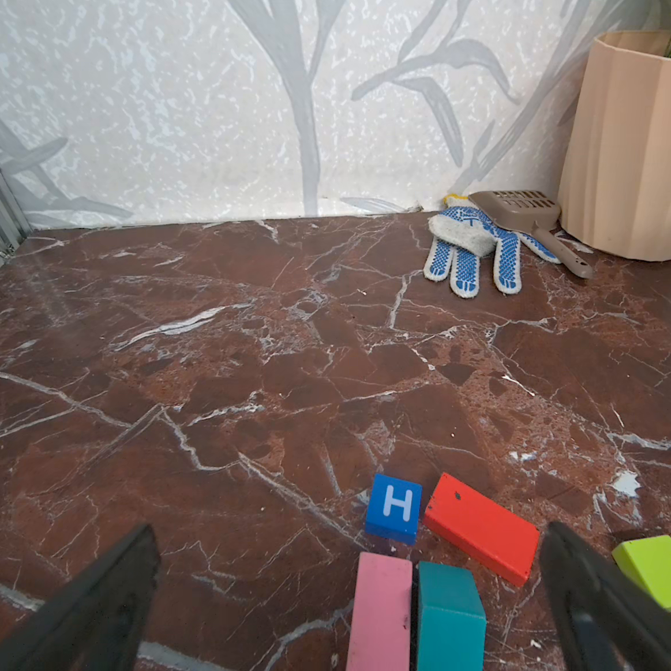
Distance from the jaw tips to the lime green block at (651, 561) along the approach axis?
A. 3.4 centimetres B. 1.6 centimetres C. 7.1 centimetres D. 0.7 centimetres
C

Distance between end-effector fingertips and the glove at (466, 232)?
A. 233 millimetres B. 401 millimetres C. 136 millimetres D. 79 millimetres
B

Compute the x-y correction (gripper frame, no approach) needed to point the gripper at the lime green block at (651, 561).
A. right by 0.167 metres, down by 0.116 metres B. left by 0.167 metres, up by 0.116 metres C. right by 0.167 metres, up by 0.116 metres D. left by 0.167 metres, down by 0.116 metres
A

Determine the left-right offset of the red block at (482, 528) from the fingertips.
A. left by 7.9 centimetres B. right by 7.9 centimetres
B

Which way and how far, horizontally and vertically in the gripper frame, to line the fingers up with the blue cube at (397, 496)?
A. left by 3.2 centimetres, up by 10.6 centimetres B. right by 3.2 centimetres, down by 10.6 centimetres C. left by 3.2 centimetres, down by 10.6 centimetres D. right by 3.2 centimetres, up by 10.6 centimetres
B

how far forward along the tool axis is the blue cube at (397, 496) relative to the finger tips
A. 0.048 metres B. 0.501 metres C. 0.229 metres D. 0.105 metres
D

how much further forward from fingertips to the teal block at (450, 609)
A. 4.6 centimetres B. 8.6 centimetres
A

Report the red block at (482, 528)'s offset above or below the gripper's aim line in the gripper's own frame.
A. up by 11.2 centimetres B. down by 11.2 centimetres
B

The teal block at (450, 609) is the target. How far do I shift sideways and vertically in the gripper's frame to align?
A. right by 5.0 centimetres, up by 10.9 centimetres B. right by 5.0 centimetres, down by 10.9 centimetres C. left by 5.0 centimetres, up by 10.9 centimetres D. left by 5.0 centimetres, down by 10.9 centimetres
B

